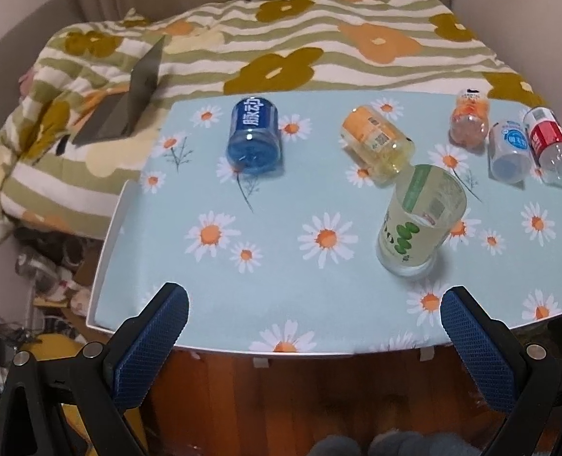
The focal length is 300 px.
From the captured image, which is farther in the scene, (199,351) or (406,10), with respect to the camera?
(406,10)

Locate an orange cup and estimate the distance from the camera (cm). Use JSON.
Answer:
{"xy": [470, 122], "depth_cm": 32.9}

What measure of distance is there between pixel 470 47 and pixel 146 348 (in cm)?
120.0

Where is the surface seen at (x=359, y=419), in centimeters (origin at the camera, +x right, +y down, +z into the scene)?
(23.5, 64.0, 81.6)

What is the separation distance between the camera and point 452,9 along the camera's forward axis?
43.15 inches

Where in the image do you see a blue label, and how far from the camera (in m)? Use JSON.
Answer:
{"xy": [511, 149], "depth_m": 0.289}

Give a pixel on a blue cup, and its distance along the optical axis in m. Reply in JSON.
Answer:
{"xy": [253, 136], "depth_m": 0.335}

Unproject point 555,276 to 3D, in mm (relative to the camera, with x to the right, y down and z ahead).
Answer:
(336, 72, 253)

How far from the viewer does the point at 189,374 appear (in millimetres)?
976

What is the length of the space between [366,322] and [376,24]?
1102 millimetres

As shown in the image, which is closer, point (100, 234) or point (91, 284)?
point (100, 234)

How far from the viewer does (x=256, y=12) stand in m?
1.063

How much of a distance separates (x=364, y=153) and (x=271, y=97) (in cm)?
20.6

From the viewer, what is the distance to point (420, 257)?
0.841 feet

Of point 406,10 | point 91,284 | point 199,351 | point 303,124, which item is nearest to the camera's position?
point 199,351

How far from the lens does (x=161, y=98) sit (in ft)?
2.728

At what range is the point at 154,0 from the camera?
3.940ft

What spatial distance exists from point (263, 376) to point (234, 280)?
0.775 meters

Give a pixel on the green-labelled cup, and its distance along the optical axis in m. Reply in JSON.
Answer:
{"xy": [418, 222], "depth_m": 0.211}

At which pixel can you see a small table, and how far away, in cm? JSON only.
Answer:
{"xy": [269, 307], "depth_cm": 29.6}

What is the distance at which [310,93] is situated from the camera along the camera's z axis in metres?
0.453

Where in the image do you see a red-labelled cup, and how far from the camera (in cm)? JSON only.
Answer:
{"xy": [550, 143], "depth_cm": 29.5}

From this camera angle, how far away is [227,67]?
2.815ft
